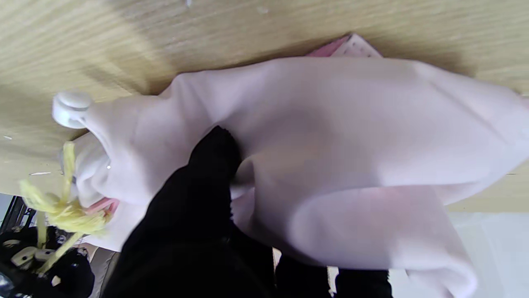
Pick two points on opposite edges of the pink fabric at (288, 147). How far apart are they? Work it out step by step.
Real size: about 8.2 cm
Edge pixels: (274, 247), (301, 57)
Size in pixels = sqrt((301 - 274)^2 + (247 - 57)^2) = 192 px
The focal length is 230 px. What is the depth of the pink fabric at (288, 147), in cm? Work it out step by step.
Depth = focal length * real size / size in pixels = 230 * 8.2 / 192 = 9.8 cm
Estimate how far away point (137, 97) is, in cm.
13.6
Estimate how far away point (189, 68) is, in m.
0.123
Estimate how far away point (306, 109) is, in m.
0.099
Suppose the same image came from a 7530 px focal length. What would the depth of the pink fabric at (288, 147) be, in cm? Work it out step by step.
Depth = focal length * real size / size in pixels = 7530 * 8.2 / 192 = 321.6 cm
